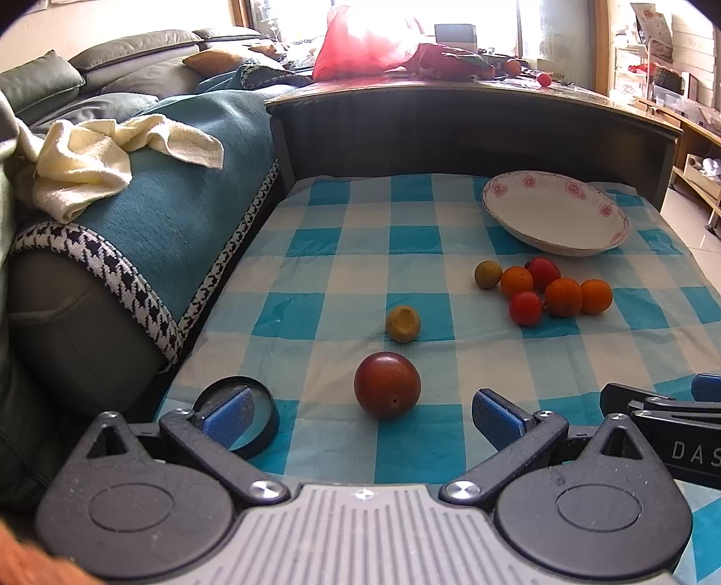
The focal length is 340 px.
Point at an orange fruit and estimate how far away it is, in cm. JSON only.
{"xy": [597, 291], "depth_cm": 23.6}
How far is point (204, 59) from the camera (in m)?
0.908
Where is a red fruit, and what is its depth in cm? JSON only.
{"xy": [527, 305], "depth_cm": 24.4}
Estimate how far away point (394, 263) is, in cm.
32.7
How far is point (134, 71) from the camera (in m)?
0.762
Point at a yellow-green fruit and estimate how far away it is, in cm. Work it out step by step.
Position in the image: (404, 319)
Edges: (403, 305), (403, 343)
Apparent size = 343 - 305 = 38 px
Physical size ≈ 2.8 cm
Depth = focal length · physical size / apparent size = 340 · 2.8 / 38 = 25.1 cm
